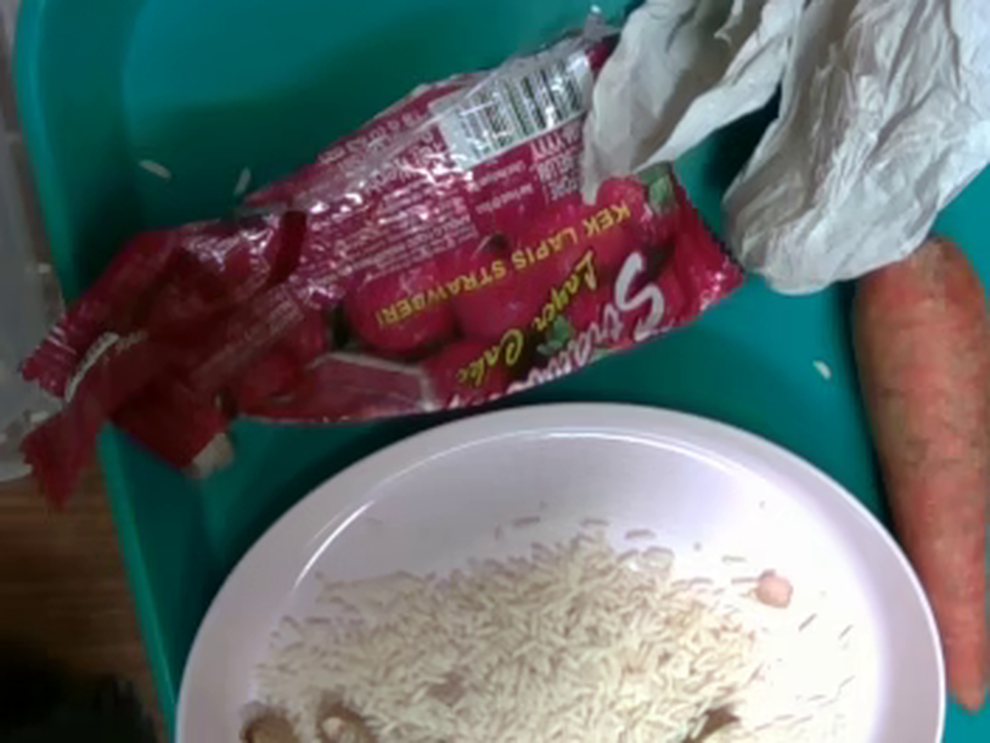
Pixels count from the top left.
1. A person faces the camera. To push the carrot at column 932, row 457 toward the red wrapper at column 389, row 288, which way should they slide it, their right or left?
A. left
B. right
B
2. Does a band rising from the image's bottom edge touch the carrot at column 932, row 457 before it touches the red wrapper at column 389, row 288?
A. no
B. yes
B
3. Counting pixel rows from the top of the image, which of the white tissue at column 853, row 63 or the red wrapper at column 389, row 288 has the higher row index?
A. the white tissue
B. the red wrapper
B
4. Suppose I flip the picture like a mirror. Where does the white tissue at column 853, row 63 land relative to the red wrapper at column 389, row 288: right or left?
A. right
B. left
B
